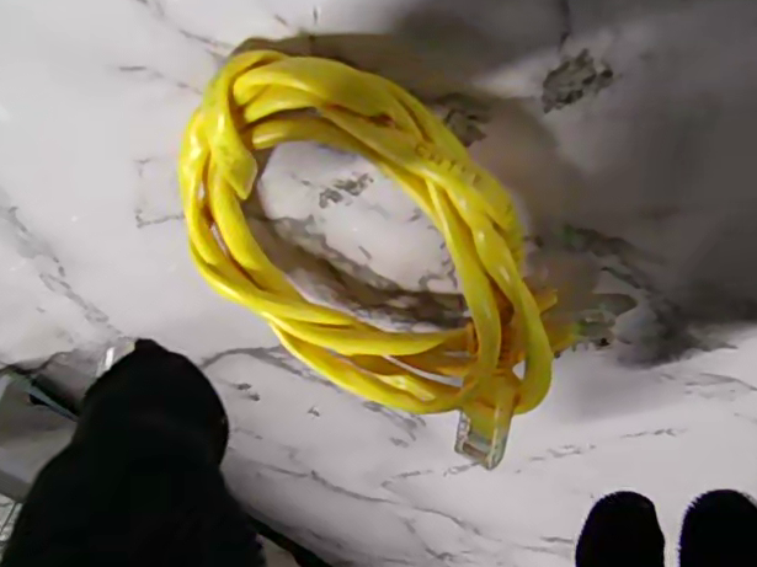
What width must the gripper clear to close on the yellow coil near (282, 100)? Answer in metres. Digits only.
0.093

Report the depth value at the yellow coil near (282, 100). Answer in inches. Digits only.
4.9

